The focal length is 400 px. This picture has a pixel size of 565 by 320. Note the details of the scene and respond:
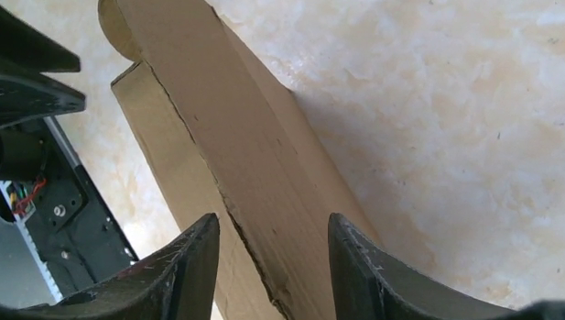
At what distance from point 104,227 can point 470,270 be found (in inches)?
15.39

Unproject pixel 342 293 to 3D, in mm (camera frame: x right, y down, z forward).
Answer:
(17, 38, 112)

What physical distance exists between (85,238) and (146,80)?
32.4 centimetres

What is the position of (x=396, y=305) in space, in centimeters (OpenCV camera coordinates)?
(2.0, 2.6, 7.0)

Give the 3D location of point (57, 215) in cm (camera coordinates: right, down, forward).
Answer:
(-27.6, 6.8, 48.2)

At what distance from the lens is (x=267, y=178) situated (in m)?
0.179

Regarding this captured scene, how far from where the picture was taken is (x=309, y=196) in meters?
0.209

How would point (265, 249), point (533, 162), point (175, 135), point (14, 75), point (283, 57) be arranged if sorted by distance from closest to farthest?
1. point (265, 249)
2. point (14, 75)
3. point (175, 135)
4. point (533, 162)
5. point (283, 57)

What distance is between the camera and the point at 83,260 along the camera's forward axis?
0.467 metres

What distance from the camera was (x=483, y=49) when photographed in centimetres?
33.0

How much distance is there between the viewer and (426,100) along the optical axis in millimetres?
344

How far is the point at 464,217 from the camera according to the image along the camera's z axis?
32.6cm

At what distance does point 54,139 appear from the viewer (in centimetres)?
49.8

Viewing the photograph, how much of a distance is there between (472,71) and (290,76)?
163 millimetres

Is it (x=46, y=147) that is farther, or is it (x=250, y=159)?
(x=46, y=147)

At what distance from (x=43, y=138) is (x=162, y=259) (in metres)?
0.487

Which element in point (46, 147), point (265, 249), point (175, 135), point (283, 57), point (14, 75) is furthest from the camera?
point (46, 147)

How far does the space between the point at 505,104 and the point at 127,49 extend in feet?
0.944

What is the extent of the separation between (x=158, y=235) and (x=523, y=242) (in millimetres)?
353

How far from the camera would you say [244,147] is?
17.8 cm

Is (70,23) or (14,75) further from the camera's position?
(70,23)

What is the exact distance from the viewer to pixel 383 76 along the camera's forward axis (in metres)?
0.358

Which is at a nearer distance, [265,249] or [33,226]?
[265,249]
